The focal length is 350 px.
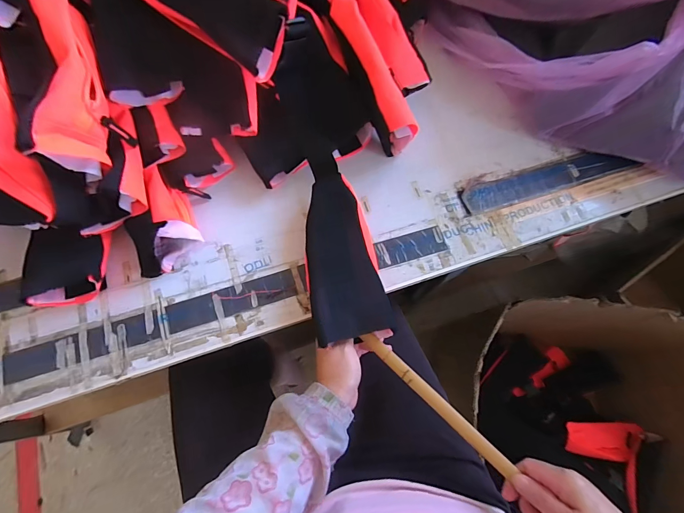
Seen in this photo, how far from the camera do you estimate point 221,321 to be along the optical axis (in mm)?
464

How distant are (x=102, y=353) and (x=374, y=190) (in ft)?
1.388

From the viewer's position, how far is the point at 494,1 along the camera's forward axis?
0.548 metres

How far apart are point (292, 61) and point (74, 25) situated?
245 mm

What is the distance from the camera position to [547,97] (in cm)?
51.2

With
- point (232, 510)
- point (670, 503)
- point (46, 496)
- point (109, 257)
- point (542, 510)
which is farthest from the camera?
point (46, 496)

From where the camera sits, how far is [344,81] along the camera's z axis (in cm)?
47.5

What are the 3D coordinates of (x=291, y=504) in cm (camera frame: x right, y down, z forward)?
(-4.9, 23.7, 33.8)

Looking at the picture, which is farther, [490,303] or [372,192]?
[490,303]

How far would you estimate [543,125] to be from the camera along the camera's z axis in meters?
0.540

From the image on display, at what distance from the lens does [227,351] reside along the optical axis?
60.2 cm

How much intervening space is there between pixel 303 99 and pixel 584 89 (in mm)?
378

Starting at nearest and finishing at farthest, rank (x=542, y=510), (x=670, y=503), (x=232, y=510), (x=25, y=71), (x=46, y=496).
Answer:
(x=232, y=510), (x=542, y=510), (x=25, y=71), (x=670, y=503), (x=46, y=496)

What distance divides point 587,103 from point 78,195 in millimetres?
676

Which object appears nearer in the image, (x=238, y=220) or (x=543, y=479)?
(x=543, y=479)

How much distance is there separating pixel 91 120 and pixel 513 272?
1.156 metres

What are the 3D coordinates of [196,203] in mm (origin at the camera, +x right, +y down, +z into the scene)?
(-210, -77, 512)

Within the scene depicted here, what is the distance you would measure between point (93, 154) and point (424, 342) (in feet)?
3.341

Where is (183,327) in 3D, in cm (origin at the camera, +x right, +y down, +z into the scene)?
(-20.6, 9.3, 46.1)

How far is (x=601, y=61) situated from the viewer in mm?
433

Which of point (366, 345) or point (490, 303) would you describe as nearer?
point (366, 345)

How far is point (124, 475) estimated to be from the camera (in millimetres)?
1070

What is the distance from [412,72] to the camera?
522mm
